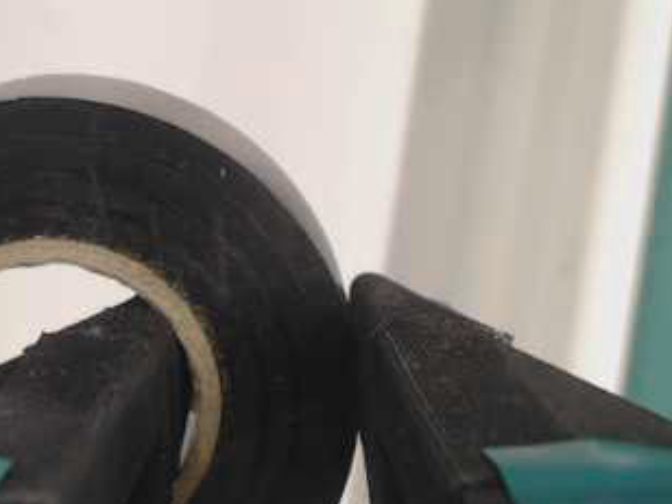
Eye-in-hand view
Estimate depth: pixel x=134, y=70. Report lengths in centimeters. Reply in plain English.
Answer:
Pixel x=134, y=70 lies at roughly 27.8 cm from the camera.
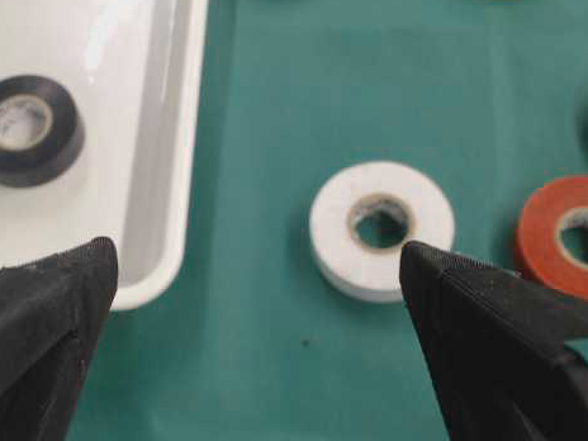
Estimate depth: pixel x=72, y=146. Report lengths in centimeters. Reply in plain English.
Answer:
Pixel x=72, y=146 lies at roughly 46.4 cm from the camera.
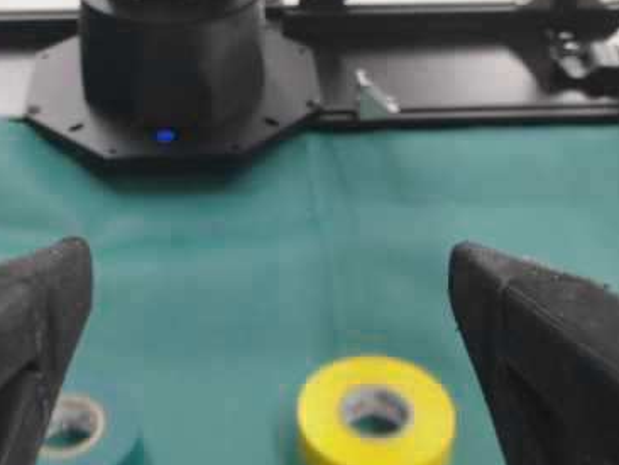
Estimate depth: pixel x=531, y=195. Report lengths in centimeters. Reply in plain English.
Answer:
Pixel x=531, y=195 lies at roughly 69.9 cm from the camera.
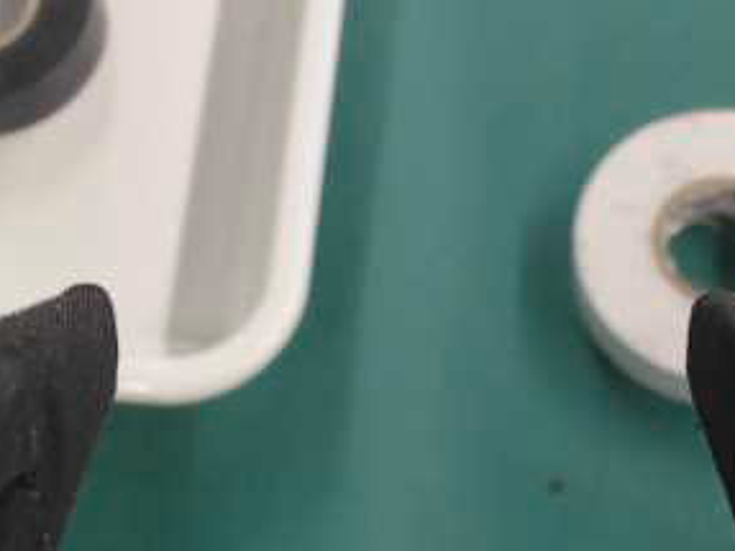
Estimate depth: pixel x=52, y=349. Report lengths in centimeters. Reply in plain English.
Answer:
Pixel x=52, y=349 lies at roughly 14.4 cm from the camera.
